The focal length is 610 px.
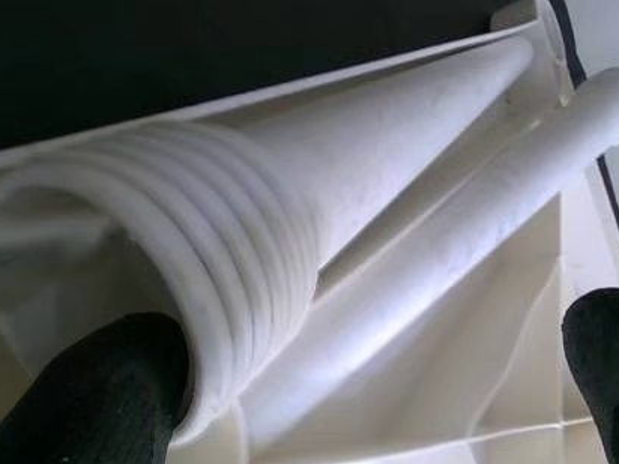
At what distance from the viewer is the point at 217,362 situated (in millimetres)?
88

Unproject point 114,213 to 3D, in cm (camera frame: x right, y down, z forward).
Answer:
(-2.6, -0.2, 8.3)

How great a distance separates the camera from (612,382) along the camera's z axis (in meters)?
0.085

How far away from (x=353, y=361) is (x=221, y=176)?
0.071 metres

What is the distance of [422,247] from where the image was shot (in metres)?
0.167

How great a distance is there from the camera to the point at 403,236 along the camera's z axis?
166 millimetres

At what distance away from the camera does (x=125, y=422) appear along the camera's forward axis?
0.240ft

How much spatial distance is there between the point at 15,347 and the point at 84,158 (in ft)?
0.116

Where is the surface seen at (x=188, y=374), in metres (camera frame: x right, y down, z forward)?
(-0.017, 0.021, 0.088)

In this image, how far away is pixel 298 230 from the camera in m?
0.109

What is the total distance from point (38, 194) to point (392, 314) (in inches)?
3.76

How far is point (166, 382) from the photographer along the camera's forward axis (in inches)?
3.28

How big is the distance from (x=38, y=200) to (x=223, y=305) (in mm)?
31

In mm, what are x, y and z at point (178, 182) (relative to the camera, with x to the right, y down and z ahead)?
(-19, -7, 88)

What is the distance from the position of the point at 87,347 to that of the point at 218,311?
18 mm

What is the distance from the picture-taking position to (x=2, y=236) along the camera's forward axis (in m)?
0.094

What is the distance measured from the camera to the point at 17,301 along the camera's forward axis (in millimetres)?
98
